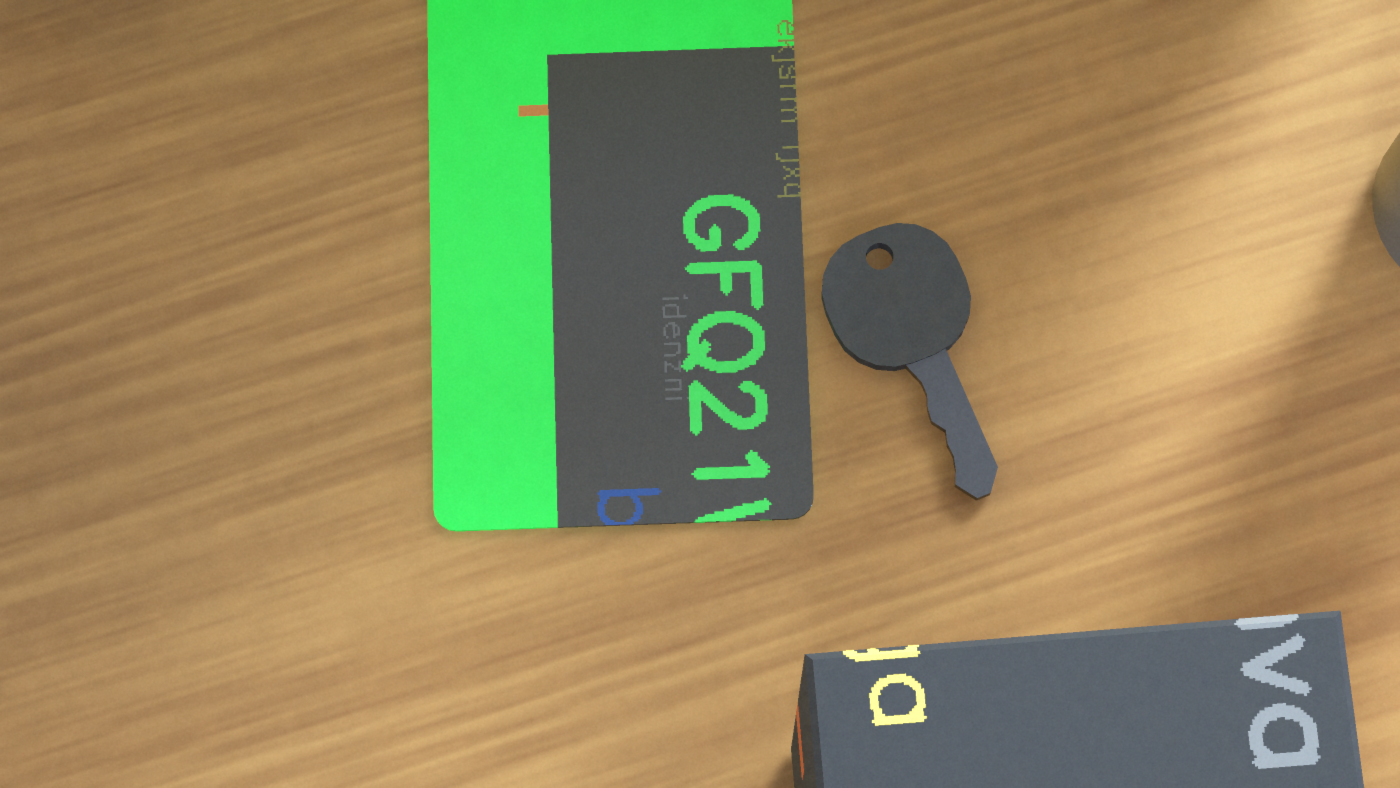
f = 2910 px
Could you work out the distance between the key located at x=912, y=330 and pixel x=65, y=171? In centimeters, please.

Estimated: 12.6 cm.

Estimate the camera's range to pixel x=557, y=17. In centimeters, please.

Around 43.0 cm.

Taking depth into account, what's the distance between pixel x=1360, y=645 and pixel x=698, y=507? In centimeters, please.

I get 9.5 cm.

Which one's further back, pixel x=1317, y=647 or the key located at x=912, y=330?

Probably the key located at x=912, y=330.

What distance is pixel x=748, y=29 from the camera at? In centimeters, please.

It's roughly 42.9 cm from the lens.

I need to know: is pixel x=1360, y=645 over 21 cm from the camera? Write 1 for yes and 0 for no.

1

